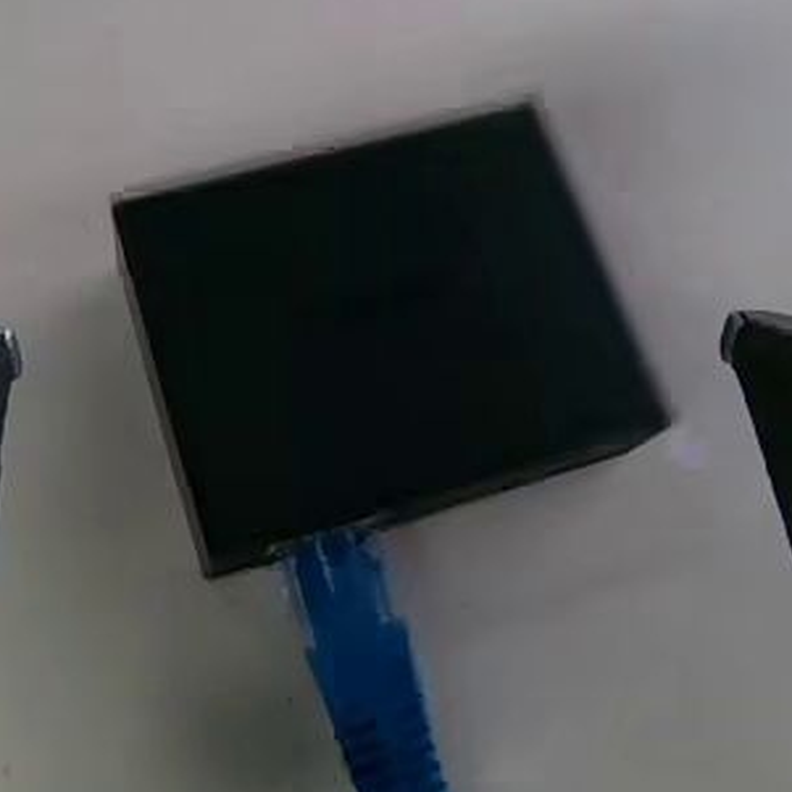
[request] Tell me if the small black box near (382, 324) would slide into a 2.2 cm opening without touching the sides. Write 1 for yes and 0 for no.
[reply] 0
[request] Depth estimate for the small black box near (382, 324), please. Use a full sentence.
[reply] The small black box near (382, 324) is at a depth of 0.115 m.
